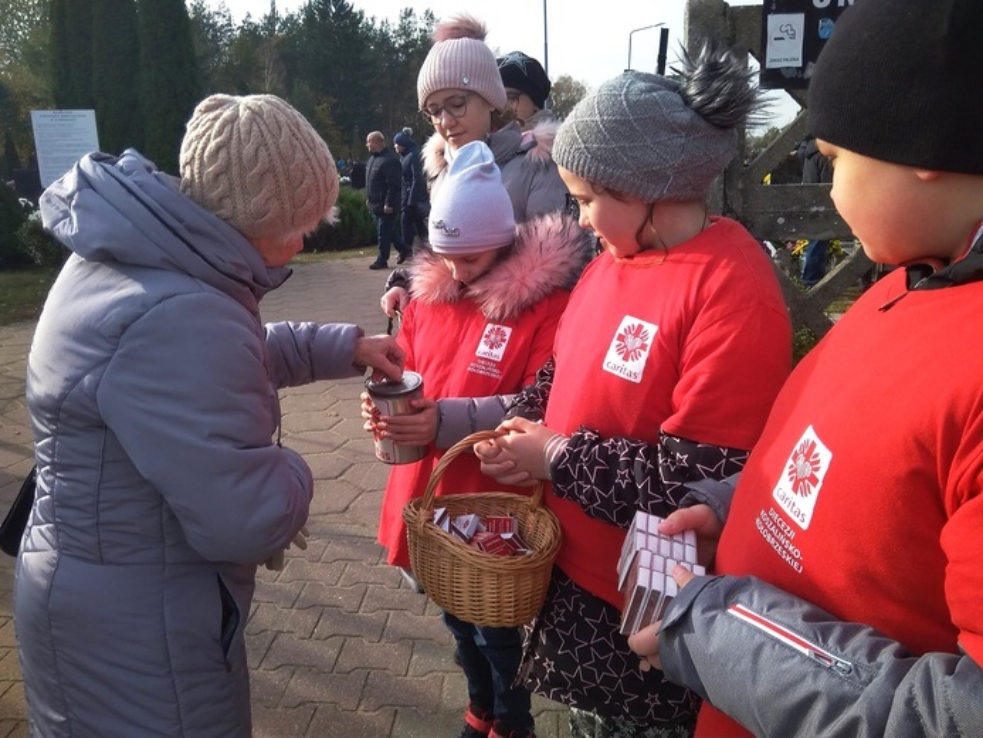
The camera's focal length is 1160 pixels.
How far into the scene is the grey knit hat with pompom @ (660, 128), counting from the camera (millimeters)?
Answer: about 1641 mm
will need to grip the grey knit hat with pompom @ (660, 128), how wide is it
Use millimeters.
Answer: about 193 mm
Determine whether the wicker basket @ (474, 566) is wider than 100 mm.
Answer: yes
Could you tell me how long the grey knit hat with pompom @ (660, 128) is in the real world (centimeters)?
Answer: about 30.0 cm
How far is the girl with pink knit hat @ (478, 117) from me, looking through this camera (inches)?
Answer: about 104.5 in
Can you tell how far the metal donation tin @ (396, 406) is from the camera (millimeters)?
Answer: about 1953 mm
